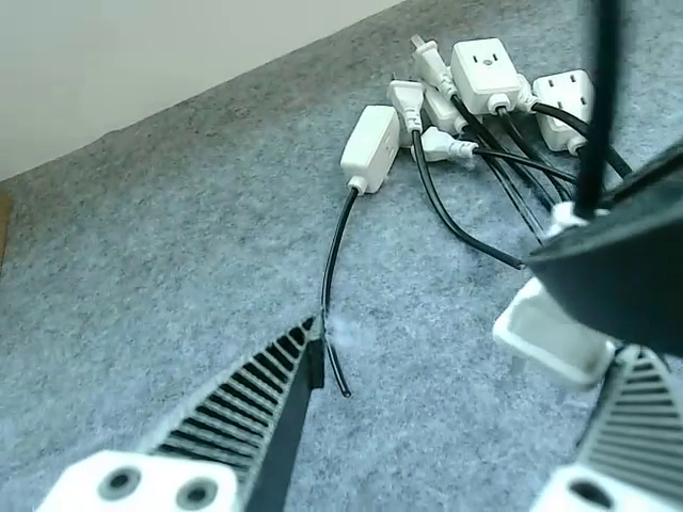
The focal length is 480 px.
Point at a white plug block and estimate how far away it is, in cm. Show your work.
Position in the image: (482, 68)
Endpoints: (456, 84), (514, 68)
Apparent size = √((514 - 456)² + (84 - 68)²) = 60 px
Physical size ≈ 3.7 cm
Distance = focal length × physical size / apparent size = 480 × 3.7 / 60 = 29.6 cm
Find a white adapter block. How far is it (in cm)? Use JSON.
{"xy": [370, 149], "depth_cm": 32.0}
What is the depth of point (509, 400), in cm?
21.5
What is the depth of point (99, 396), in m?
0.292
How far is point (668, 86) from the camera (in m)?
0.315
